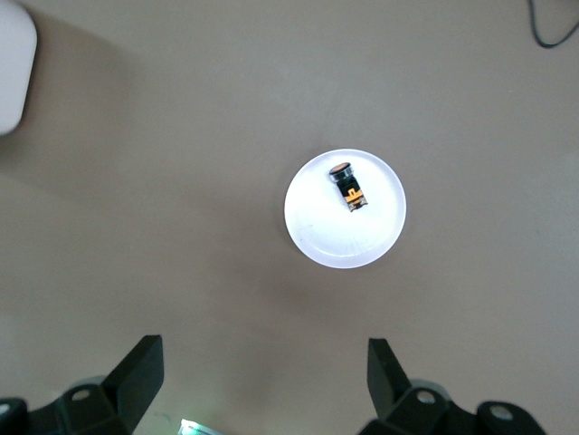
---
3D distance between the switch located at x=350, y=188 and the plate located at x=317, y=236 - 9.6 centimeters
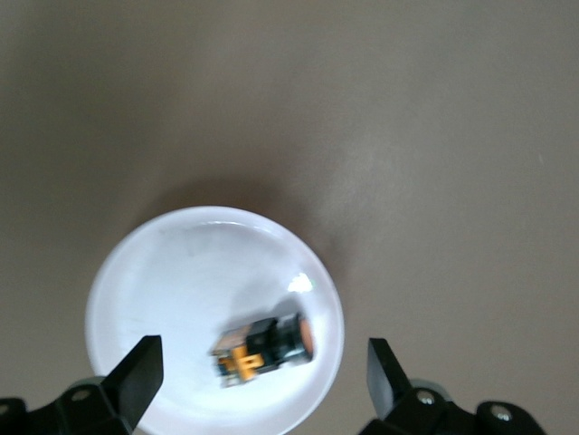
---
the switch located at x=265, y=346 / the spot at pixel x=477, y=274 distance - 16.7 centimeters
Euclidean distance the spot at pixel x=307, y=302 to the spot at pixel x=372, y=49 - 18.9 centimeters
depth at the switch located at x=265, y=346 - 23.5 centimeters
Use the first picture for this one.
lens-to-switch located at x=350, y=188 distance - 51.6 centimeters
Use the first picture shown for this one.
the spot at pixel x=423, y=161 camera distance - 53.1 centimeters
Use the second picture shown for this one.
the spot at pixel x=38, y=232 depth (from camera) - 26.4 centimeters
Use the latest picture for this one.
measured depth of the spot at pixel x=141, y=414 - 12.9 centimeters
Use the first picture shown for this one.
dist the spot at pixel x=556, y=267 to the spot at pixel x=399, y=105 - 36.1 centimeters
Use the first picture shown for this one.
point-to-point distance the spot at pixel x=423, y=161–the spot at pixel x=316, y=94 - 19.2 centimeters
